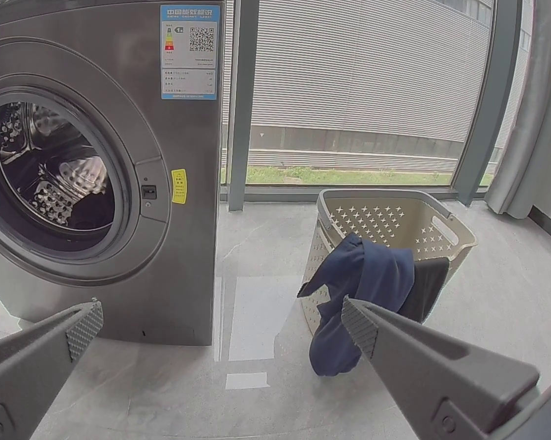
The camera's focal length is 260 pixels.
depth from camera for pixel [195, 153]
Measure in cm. 31.0 cm
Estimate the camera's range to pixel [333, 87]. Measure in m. 1.085 m
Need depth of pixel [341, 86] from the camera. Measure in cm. 109.1 cm
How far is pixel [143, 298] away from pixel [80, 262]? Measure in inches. 5.7 in
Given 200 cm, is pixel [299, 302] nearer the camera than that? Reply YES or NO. YES
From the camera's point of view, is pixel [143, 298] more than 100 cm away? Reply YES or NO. NO
